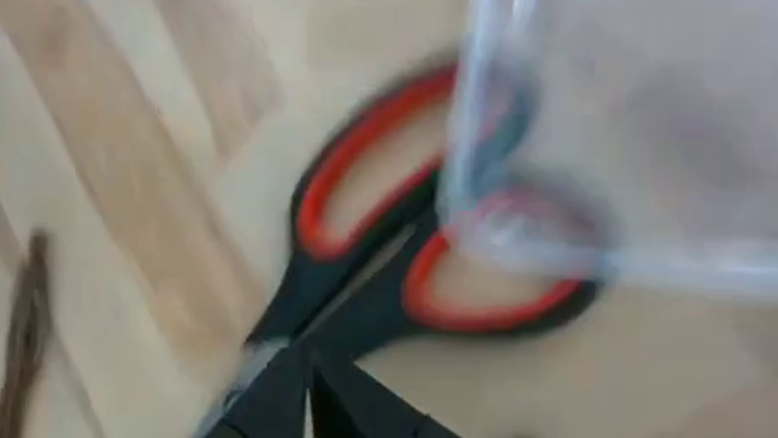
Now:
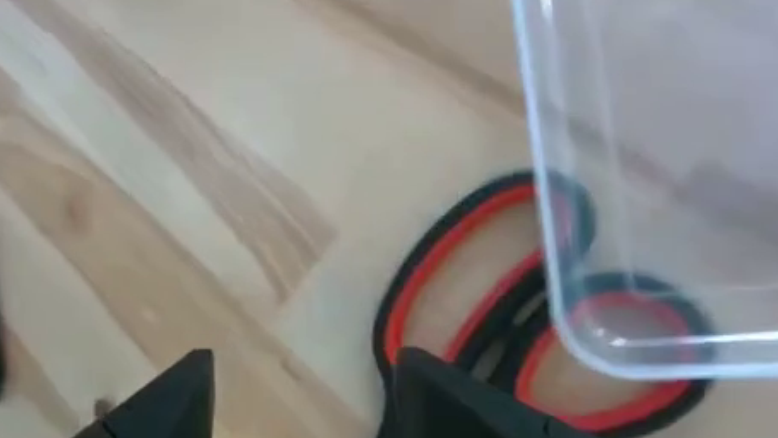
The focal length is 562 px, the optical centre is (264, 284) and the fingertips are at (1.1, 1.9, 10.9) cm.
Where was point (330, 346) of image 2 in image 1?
[252, 210]
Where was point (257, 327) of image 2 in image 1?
[192, 182]
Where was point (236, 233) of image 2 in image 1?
[194, 84]
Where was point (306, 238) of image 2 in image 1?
[256, 99]
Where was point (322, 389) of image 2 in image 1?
[235, 249]
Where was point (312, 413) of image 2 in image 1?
[223, 271]
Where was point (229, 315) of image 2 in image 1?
[171, 166]
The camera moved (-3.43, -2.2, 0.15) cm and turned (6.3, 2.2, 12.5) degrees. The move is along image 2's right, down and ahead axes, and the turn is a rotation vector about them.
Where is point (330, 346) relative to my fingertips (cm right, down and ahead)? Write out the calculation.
Match in image 1: (252, 210)
Lens distortion: small
Without the rotation = (252, 210) rotated by (-6.3, -2.2, -12.5) degrees = (222, 278)
Shift in x = 222 − 330 = -108 px
Pixels from centre = 222 − 264 = -42 px
Depth = (focal length × move right − pixels from centre × move ahead) / shift = (562 × (-3.43) − (-42) × 0.15) / (-108) = (-1927.66 − (-6.3)) / (-108) = -1921.36 / (-108) = 17.8 cm
Right of the camera = (x − centre x) × depth / focal length = (330 − 264) × 17.8 / 562 = 2.1 cm
Down from the camera = (y − centre y) × depth / focal length = (346 − 284) × 17.8 / 562 = 2.0 cm
From the fingertips = (right, down, depth) − fingertips = (2.1, 2.0, 17.8) − (1.1, 1.9, 10.9) = (1.0, 0.1, 6.9) cm
Between the fingers? no
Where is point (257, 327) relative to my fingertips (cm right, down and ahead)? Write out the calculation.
Match in image 1: (192, 182)
Lens distortion: small
Without the rotation = (192, 182) rotated by (-6.3, -2.2, -12.5) degrees = (157, 264)
Shift in x = 157 − 257 = -100 px
Pixels from centre = 157 − 264 = -107 px
Depth = (focal length × move right − pixels from centre × move ahead) / shift = (562 × (-3.43) − (-107) × 0.15) / (-100) = (-1927.66 − (-16.05)) / (-100) = -1911.61 / (-100) = 19.1 cm
Right of the camera = (x − centre x) × depth / focal length = (257 − 264) × 19.1 / 562 = -0.2 cm
Down from the camera = (y − centre y) × depth / focal length = (327 − 284) × 19.1 / 562 = 1.5 cm
From the fingertips = (right, down, depth) − fingertips = (-0.2, 1.5, 19.1) − (1.1, 1.9, 10.9) = (-1.3, -0.4, 8.2) cm
Between the fingers? no
